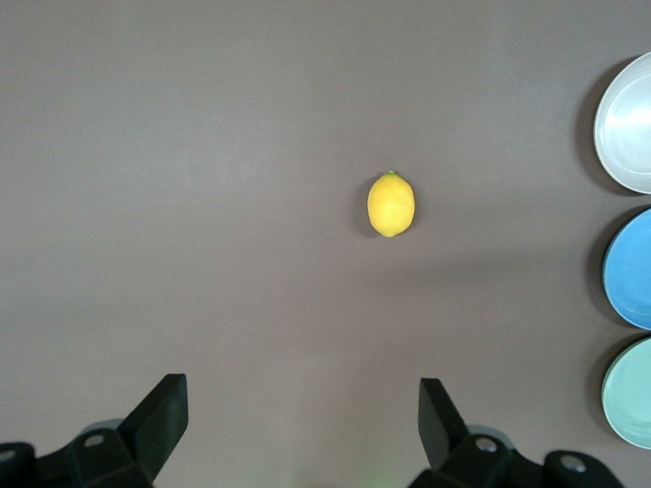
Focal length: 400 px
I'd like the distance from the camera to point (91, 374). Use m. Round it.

0.64 m

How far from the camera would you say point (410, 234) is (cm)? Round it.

59 cm

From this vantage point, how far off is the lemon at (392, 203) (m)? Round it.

0.53 m

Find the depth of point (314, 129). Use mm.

564 mm

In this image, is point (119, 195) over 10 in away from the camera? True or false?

true

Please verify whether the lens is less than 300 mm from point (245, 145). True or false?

false

